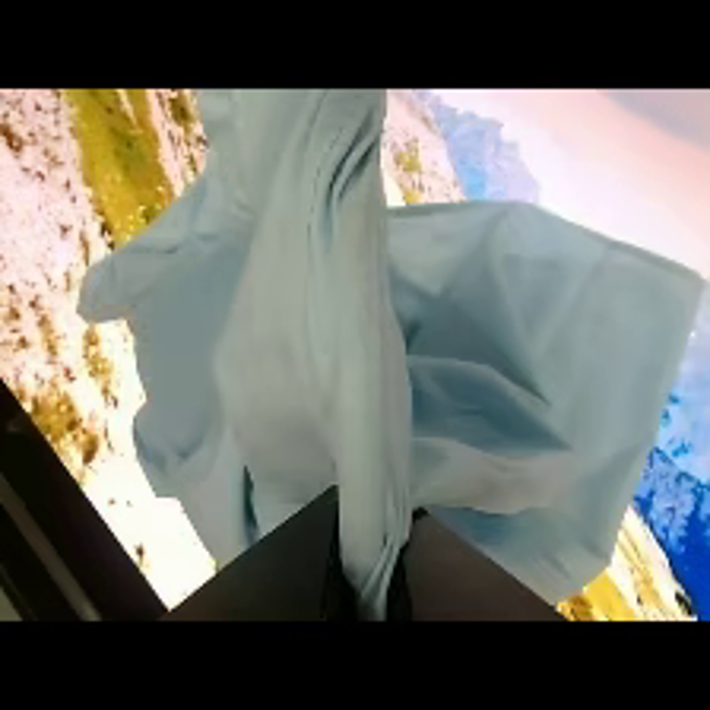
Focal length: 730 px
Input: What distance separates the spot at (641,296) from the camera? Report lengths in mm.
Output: 430 millimetres
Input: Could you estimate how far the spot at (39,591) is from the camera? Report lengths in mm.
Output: 522 millimetres
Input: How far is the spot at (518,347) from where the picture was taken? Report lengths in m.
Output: 0.429 metres
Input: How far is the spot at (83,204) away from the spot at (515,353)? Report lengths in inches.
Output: 14.6 inches
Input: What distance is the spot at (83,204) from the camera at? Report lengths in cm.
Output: 59.2 centimetres
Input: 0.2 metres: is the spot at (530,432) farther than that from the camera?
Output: yes
